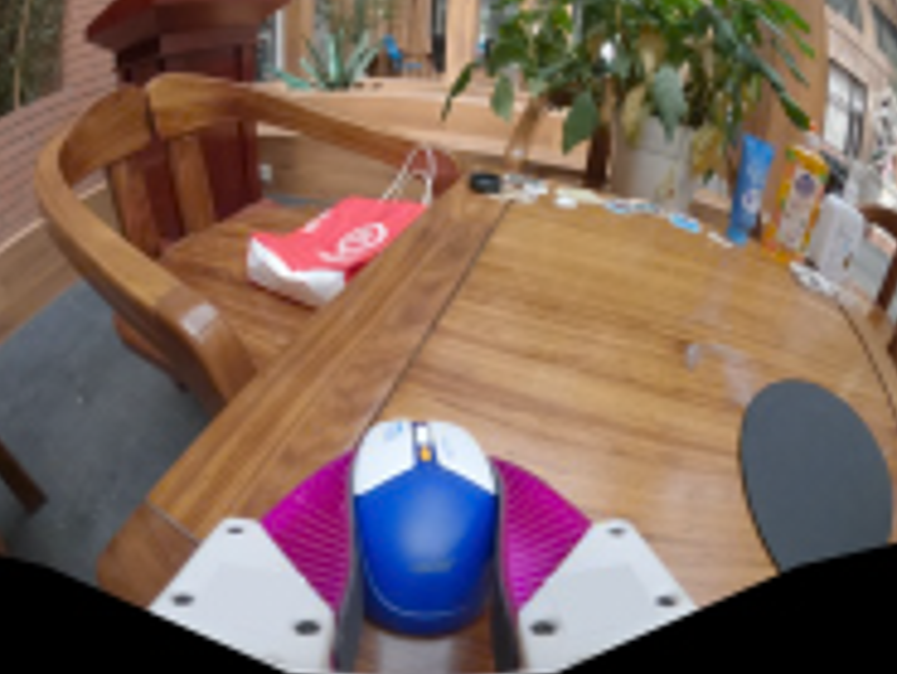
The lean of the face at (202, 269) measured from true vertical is 88 degrees.
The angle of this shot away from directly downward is 51 degrees.
